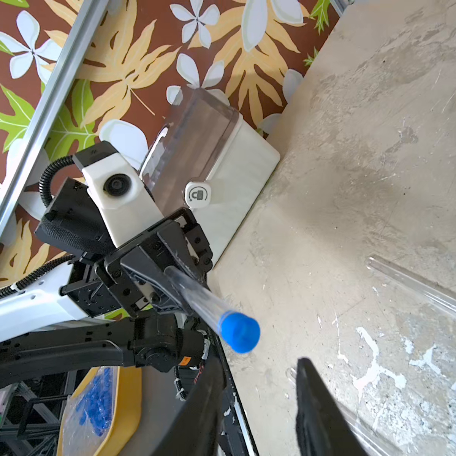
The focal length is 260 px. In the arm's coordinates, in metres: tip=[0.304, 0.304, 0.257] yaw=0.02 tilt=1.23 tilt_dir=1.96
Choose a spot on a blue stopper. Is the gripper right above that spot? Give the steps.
Blue stopper: at (239, 326)
Where the gripper would land: (447, 403)
Error right in the image ≈ -0.021 m
Error up in the image ≈ 0.020 m
Image right, in the arm's axes = (cos(yaw), sin(yaw)) = (cos(0.02), sin(0.02)) = (1.000, 0.020)
Image up, in the arm's axes = (-sin(yaw), cos(yaw)) = (-0.020, 1.000)
Move = error right · image right + error up · image up = -0.021 · (1.000, 0.020) + 0.020 · (-0.020, 1.000) = (-0.021, 0.020) m
Target = tip + move = (0.304, 0.304) + (-0.021, 0.020) = (0.283, 0.324) m
Distance to move = √((-0.021)² + 0.020²) = 0.029 m
Lined up (within 0.02 m)? 0.029 ≥ 0.02, so no
